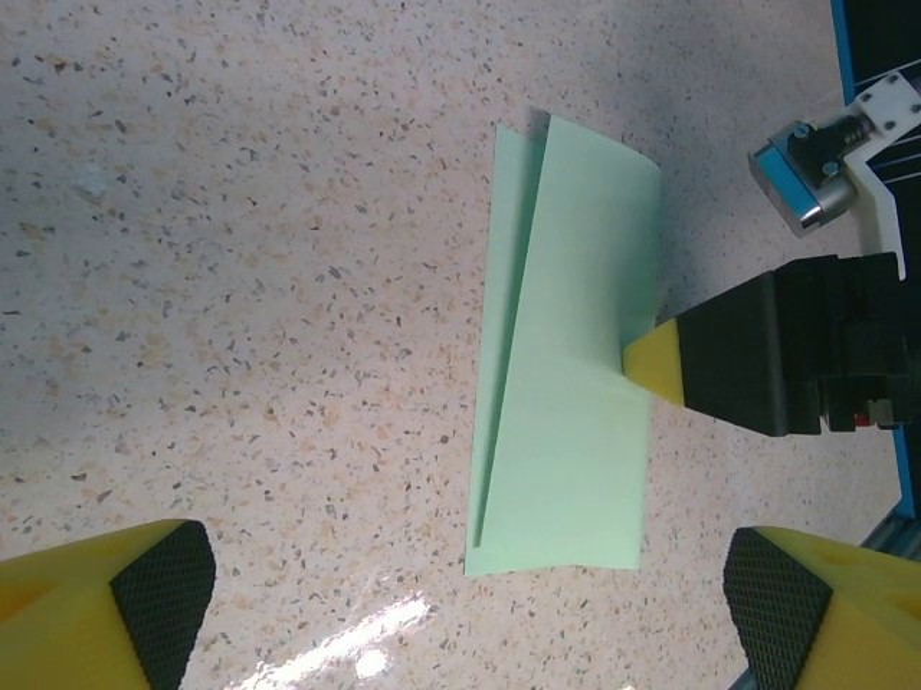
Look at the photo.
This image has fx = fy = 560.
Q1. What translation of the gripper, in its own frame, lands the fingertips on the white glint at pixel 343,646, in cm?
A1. 4.1 centimeters left, then 9.8 centimeters down, then 4.9 centimeters forward

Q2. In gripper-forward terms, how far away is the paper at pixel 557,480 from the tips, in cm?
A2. 12.9 centimeters

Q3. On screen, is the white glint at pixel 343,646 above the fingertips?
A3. no

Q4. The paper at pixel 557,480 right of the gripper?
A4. yes

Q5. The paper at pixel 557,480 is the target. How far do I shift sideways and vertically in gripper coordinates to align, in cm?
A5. 4.0 centimeters right, then 9.6 centimeters down

